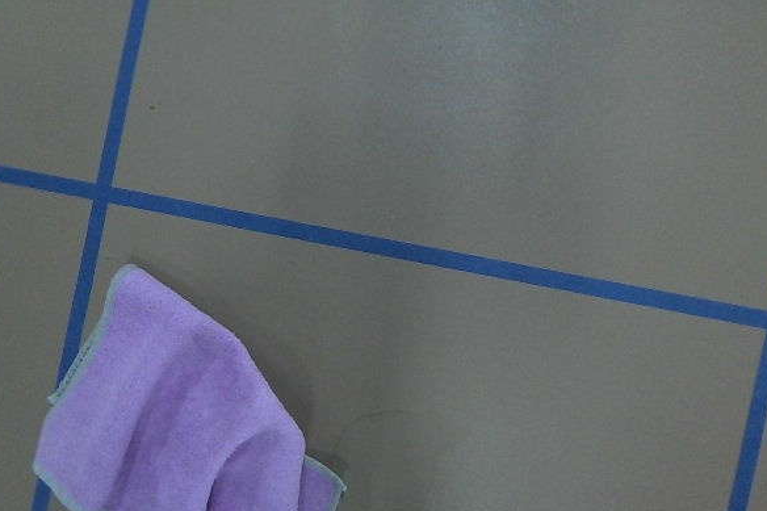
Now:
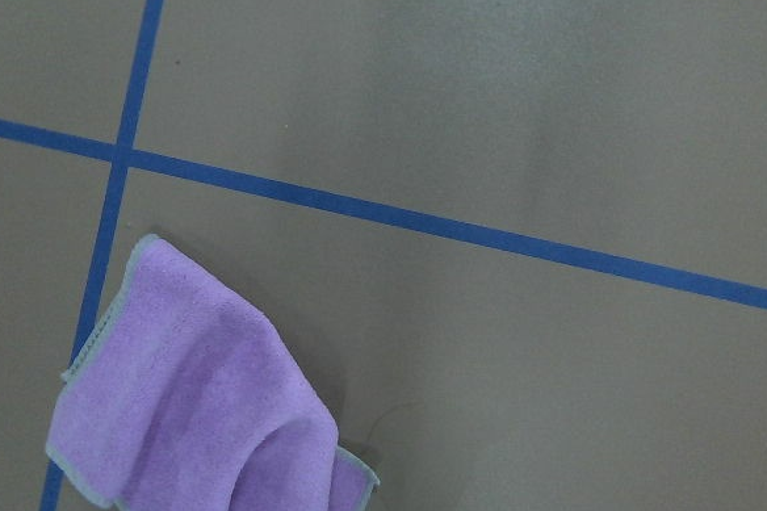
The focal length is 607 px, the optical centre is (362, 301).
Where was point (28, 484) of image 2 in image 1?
[17, 502]
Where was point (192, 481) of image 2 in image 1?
[170, 493]
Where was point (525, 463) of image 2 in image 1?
[482, 466]
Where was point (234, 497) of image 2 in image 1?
[210, 507]
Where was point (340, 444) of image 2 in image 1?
[308, 454]
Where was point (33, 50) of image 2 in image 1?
[19, 99]
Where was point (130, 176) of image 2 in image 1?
[110, 212]
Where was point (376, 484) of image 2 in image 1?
[343, 490]
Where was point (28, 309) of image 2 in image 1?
[16, 337]
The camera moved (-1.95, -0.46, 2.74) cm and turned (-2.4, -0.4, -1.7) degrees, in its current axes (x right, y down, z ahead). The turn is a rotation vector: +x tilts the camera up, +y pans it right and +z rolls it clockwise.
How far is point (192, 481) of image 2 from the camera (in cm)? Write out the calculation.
Same point in image 1: (170, 493)
Lens distortion: small
With the camera's turn undone = (170, 493) rotated by (2.4, 0.4, 1.7) degrees = (172, 459)
Disparity in y = 459 - 481 = -22 px
Pixels from centre = 459 - 301 = 158 px
Depth = (focal length * move down - pixels from centre * move ahead) / disparity = (607 * (-0.46) - 158 * 2.74) / (-22) = (-279.22 - 432.92) / (-22) = -712.14 / (-22) = 32.4 cm
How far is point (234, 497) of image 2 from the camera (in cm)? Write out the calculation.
Same point in image 1: (210, 507)
Lens distortion: small
With the camera's turn undone = (210, 507) rotated by (2.4, 0.4, 1.7) degrees = (211, 474)
Disparity in x = 211 - 234 = -23 px
Pixels from centre = 211 - 362 = -151 px
Depth = (focal length * move right - pixels from centre * move ahead) / disparity = (607 * (-1.95) - (-151) * 2.74) / (-23) = (-1183.65 - (-413.74)) / (-23) = -769.91 / (-23) = 33.5 cm
